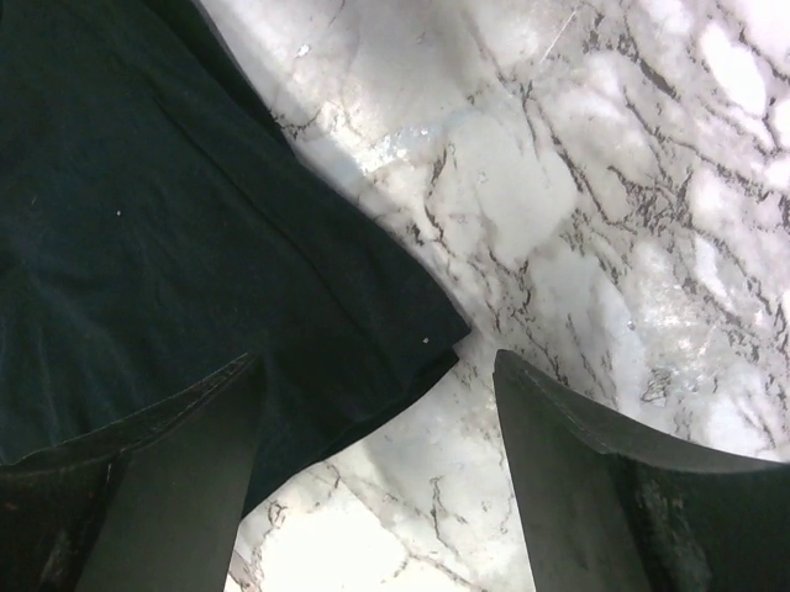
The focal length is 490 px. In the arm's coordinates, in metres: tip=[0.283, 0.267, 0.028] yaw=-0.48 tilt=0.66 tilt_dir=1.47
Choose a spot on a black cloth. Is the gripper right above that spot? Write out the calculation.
Black cloth: at (170, 243)
Where the gripper would land: (386, 352)
Gap right in the image ≈ -0.076 m
Gap up in the image ≈ 0.034 m
Image right, in the arm's axes = (cos(yaw), sin(yaw)) = (cos(-0.48), sin(-0.48)) = (0.887, -0.462)
Image up, in the arm's axes = (-sin(yaw), cos(yaw)) = (0.462, 0.887)
Move = gap right × image right + gap up × image up = -0.076 × (0.887, -0.462) + 0.034 × (0.462, 0.887) = (-0.052, 0.065) m
New position = tip + move = (0.283, 0.267) + (-0.052, 0.065) = (0.231, 0.332) m
Length of the move = √((-0.052)² + 0.065²) = 0.083 m
Lined up (within 0.02 m)? 0.083 ≥ 0.02, so no
